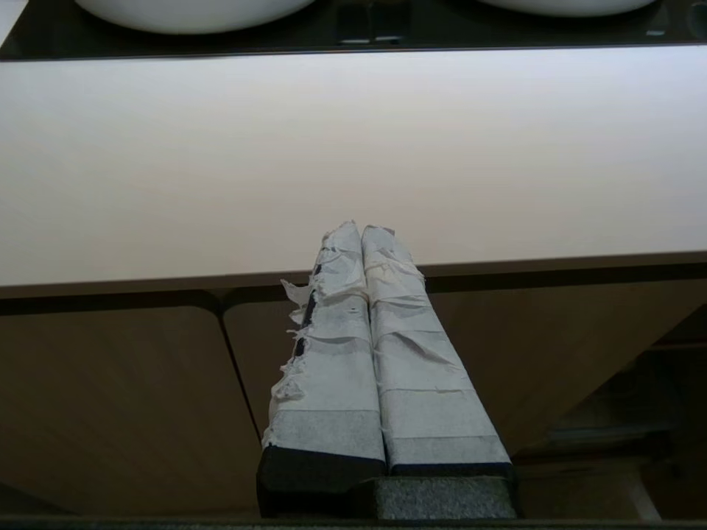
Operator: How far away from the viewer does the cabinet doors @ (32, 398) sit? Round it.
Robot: 18 in
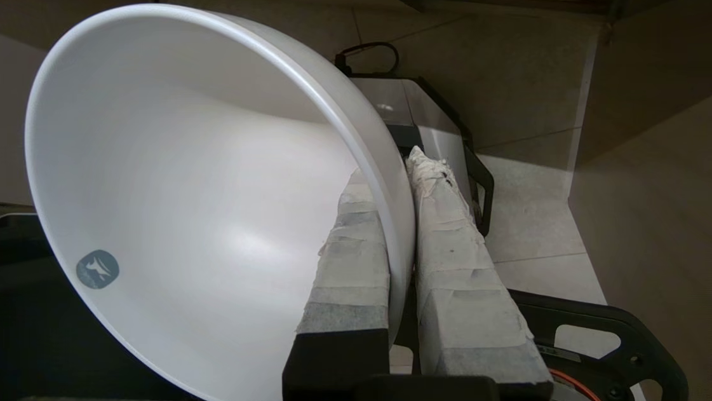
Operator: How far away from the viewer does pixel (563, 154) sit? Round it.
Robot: 40 in
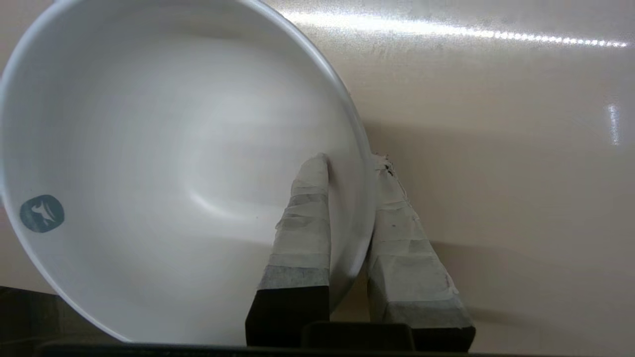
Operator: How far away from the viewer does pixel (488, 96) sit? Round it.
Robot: 6 in
